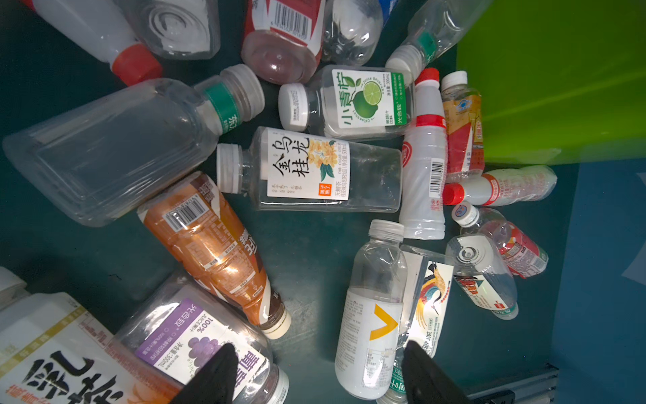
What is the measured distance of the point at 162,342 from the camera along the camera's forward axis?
7.04 inches

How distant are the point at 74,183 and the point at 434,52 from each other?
1.142 ft

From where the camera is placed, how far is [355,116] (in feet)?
0.75

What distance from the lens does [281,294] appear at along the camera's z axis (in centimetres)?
25.7

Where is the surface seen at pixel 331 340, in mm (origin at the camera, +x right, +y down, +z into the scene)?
(15, 149, 290)

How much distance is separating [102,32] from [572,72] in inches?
16.02

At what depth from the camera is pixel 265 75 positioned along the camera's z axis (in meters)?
0.22

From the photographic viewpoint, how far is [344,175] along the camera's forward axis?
21.7 centimetres

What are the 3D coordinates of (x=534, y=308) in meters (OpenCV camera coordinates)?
(0.475, 0.191, 0.496)

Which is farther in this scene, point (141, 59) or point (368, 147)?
point (368, 147)

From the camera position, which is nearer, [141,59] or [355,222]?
[141,59]

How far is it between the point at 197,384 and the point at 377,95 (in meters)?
0.26

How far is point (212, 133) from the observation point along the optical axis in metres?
0.18

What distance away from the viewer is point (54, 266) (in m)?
0.18

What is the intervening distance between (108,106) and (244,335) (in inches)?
7.43

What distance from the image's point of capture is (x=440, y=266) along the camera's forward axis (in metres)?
0.27

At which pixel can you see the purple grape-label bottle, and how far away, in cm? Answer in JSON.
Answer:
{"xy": [195, 335], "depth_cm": 18.9}

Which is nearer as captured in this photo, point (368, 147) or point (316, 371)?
point (368, 147)
